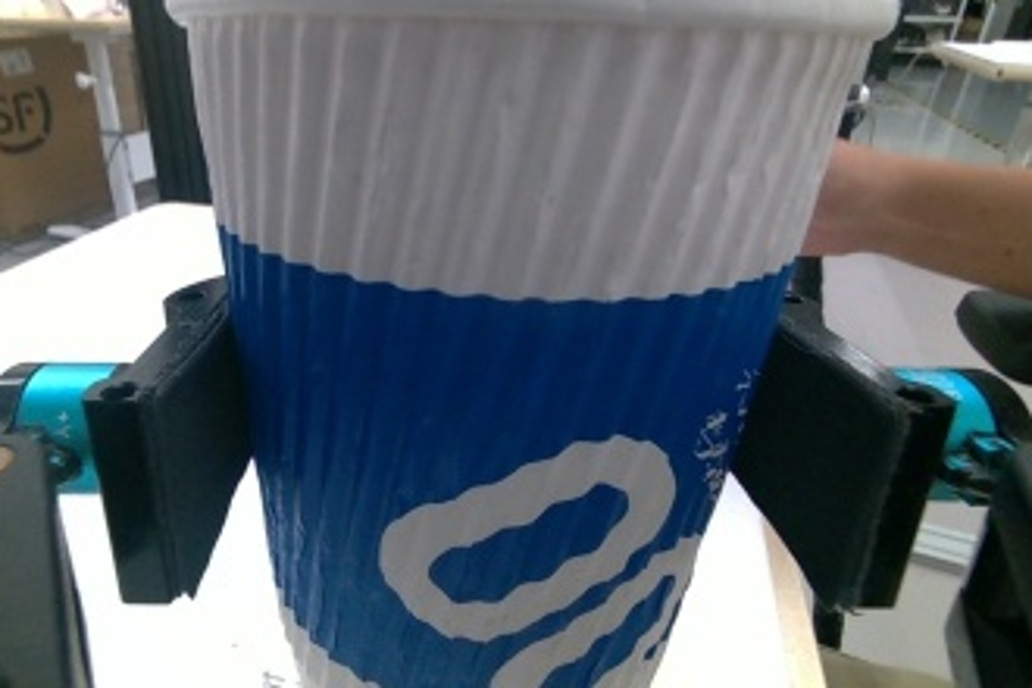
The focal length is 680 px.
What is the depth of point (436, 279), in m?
0.062
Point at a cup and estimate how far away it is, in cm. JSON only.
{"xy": [508, 329], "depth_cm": 6.3}
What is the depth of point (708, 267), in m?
0.063
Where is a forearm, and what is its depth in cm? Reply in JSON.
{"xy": [961, 220], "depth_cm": 31.7}
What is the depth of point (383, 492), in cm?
7.3
